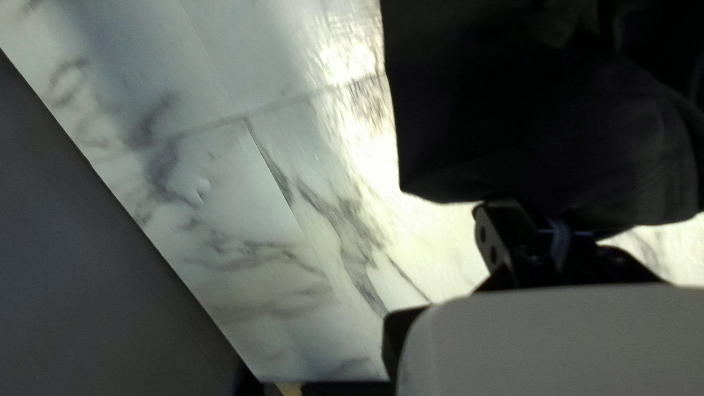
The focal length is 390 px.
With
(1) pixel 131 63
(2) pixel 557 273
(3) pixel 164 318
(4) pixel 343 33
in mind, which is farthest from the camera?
(3) pixel 164 318

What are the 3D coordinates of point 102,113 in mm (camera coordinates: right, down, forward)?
(-190, -72, 302)

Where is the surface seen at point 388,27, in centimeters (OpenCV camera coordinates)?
(1.9, -9.8, 21.8)

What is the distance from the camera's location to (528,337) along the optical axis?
7.3cm

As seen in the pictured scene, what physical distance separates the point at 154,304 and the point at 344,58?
0.316m

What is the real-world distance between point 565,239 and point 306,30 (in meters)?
0.186

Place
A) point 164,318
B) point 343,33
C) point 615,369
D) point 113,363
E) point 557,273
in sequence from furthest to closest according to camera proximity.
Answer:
point 164,318
point 113,363
point 343,33
point 557,273
point 615,369

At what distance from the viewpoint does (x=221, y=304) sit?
41.2 cm

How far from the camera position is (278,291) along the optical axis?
381 mm

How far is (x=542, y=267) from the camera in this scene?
0.364ft

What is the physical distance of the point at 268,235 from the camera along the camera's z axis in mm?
342

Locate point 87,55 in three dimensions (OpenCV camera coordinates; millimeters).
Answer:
(-183, -106, 276)

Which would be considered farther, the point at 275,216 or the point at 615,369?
the point at 275,216

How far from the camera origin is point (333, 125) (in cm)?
26.8

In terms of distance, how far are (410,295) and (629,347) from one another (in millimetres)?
281

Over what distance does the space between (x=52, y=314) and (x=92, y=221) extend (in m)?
0.082

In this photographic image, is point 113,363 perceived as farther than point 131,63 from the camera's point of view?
Yes

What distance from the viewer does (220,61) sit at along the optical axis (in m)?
0.258

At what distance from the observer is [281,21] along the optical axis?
9.28 inches

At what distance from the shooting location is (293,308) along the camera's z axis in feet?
1.284

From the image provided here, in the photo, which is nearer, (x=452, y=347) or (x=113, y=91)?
(x=452, y=347)

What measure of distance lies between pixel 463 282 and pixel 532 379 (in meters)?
0.267

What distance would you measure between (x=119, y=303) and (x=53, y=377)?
2.96 inches
